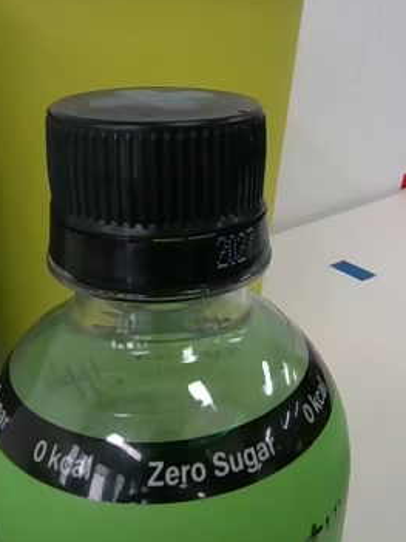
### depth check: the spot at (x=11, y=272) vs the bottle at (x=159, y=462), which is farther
the spot at (x=11, y=272)

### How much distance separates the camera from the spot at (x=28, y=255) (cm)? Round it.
29 centimeters

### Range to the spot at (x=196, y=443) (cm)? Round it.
8 centimeters

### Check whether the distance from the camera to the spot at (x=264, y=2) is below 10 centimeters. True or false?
false

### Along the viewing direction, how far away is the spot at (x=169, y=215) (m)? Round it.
0.08 meters

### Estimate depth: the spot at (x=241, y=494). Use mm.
79 millimeters

